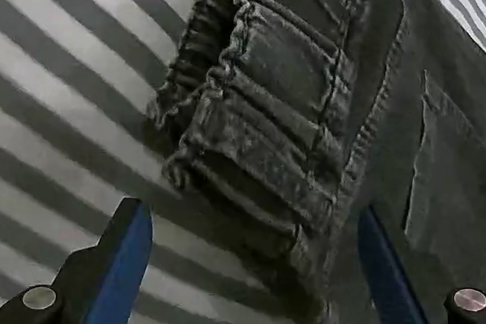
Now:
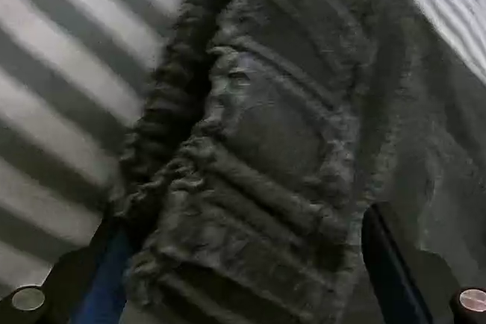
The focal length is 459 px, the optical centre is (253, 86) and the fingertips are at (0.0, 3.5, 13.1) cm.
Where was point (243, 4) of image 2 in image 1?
out of view
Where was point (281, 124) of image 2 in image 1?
[288, 58]
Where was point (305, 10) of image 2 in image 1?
out of view
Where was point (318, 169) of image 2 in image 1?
[320, 99]
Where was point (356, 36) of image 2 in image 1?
out of view
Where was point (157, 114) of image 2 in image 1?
[189, 54]
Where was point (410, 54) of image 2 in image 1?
[406, 16]
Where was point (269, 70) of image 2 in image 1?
[278, 17]
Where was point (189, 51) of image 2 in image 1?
[217, 7]
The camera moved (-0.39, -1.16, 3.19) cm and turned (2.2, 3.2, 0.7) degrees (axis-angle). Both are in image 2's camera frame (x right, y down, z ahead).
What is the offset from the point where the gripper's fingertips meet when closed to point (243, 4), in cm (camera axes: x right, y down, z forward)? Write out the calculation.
Match in image 1: out of view, so can't triangulate
Depth by eye ≈ 11.7 cm
Right of the camera = (x - centre x) · depth / focal length = (243 - 253) · 11.7 / 459 = -0.3 cm
Down from the camera = (y - centre y) · depth / focal length = (4 - 86) · 11.7 / 459 = -2.1 cm
From the fingertips = (right, down, depth) - fingertips = (-0.3, -2.1, 11.7) - (0.0, 3.5, 13.1) = (-0.3, -5.6, -1.4) cm
Between the fingers? no
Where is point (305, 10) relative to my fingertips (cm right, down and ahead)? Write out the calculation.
Match in image 1: out of view, so can't triangulate
Depth by eye ≈ 13.0 cm
Right of the camera = (x - centre x) · depth / focal length = (305 - 253) · 13.0 / 459 = 1.5 cm
Down from the camera = (y - centre y) · depth / focal length = (10 - 86) · 13.0 / 459 = -2.2 cm
From the fingertips = (right, down, depth) - fingertips = (1.5, -2.2, 13.0) - (0.0, 3.5, 13.1) = (1.5, -5.7, -0.1) cm
Between the fingers? no
